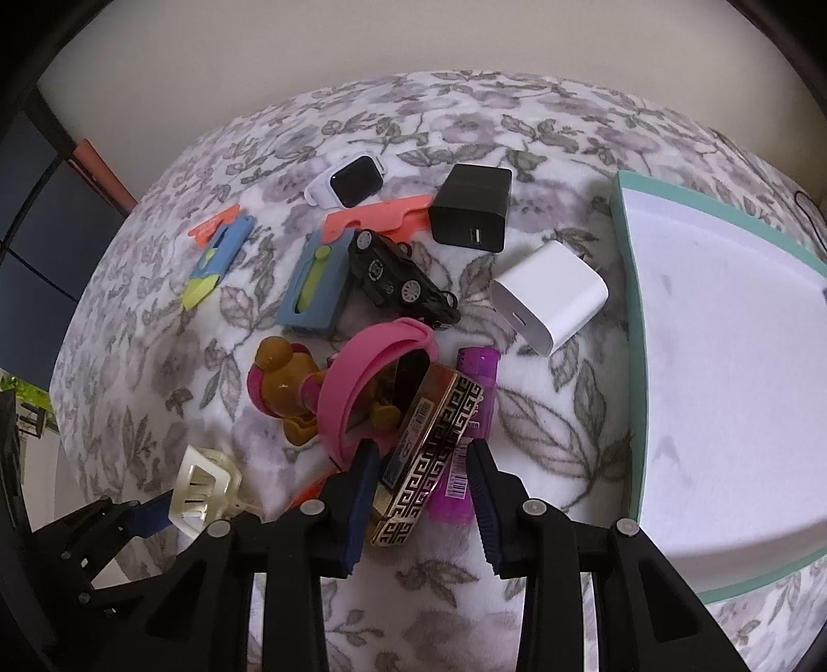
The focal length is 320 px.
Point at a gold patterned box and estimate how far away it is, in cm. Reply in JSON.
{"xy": [429, 445], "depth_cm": 11.7}
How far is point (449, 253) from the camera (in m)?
0.177
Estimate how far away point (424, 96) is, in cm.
27.0
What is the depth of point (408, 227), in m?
0.180
